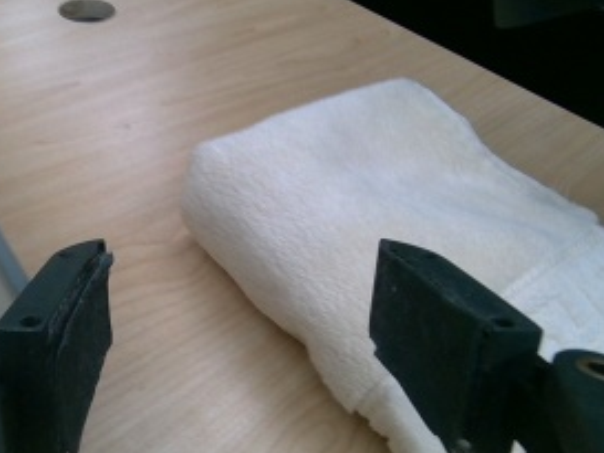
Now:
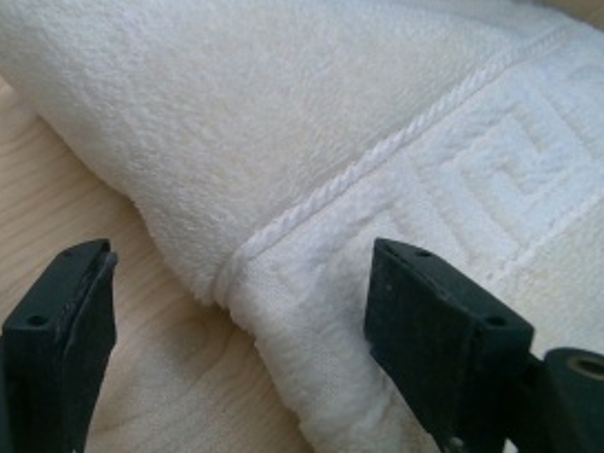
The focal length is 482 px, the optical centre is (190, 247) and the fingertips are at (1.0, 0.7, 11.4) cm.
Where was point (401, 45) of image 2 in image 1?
[481, 251]
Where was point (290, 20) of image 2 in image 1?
[410, 232]
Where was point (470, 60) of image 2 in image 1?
[526, 262]
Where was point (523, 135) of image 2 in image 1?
[565, 315]
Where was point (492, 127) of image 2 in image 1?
[543, 308]
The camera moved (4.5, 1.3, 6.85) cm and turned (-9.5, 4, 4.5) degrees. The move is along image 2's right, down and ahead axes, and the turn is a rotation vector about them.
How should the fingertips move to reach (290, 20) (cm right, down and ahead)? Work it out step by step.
Same point in image 1: (410, 232)
Lens distortion: small
Corrected for the turn = (410, 232) rotated by (9.5, -4, -4.5) degrees = (370, 137)
Disparity in y = 137 - 20 = 117 px
Pixels from centre = 137 - 247 = -110 px
Depth = (focal length × move down - pixels from centre × move ahead) / disparity = (482 × 1.3 - (-110) × 6.85) / 117 = (626.6 - (-753.5)) / 117 = 1380.1 / 117 = 11.8 cm
Right of the camera = (x - centre x) × depth / focal length = (290 - 190) × 11.8 / 482 = 2.4 cm
Down from the camera = (y - centre y) × depth / focal length = (20 - 247) × 11.8 / 482 = -5.6 cm
Offset = (right, down, depth) - fingertips = (2.4, -5.6, 11.8) - (1.0, 0.7, 11.4) = (1.4, -6.3, 0.4) cm
Between the fingers? no
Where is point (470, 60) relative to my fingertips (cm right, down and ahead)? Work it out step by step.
Same point in image 1: (526, 262)
Lens distortion: small
Corrected for the turn = (526, 262) rotated by (9.5, -4, -4.5) degrees = (479, 158)
Disparity in y = 158 - 60 = 98 px
Pixels from centre = 158 - 247 = -89 px
Depth = (focal length × move down - pixels from centre × move ahead) / disparity = (482 × 1.3 - (-89) × 6.85) / 98 = (626.6 - (-609.65)) / 98 = 1236.25 / 98 = 12.6 cm
Right of the camera = (x - centre x) × depth / focal length = (470 - 190) × 12.6 / 482 = 7.3 cm
Down from the camera = (y - centre y) × depth / focal length = (60 - 247) × 12.6 / 482 = -4.9 cm
Offset = (right, down, depth) - fingertips = (7.3, -4.9, 12.6) - (1.0, 0.7, 11.4) = (6.3, -5.6, 1.2) cm
Between the fingers? no
